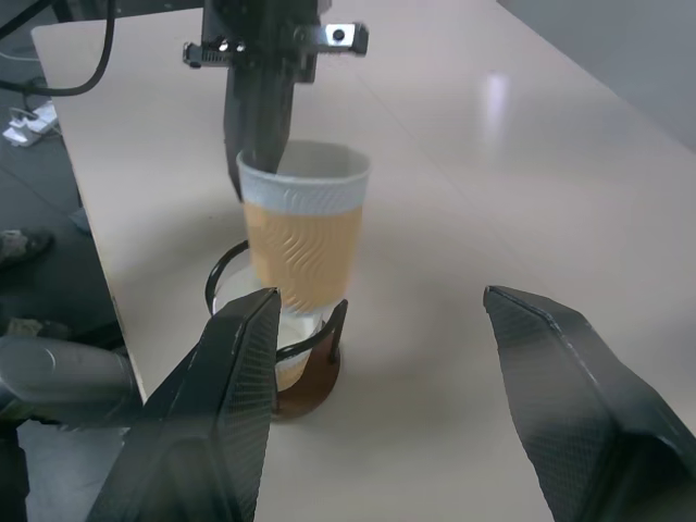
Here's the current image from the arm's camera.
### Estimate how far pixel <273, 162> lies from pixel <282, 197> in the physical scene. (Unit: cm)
roughly 3.8 centimetres

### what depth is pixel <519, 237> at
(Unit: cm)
Roughly 48.2 centimetres from the viewpoint.

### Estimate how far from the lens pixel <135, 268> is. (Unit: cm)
41.4 centimetres from the camera.

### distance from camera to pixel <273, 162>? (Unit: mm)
It's 236 millimetres away.

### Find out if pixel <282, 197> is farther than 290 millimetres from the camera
no

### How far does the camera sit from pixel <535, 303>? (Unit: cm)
8.3 centimetres from the camera.

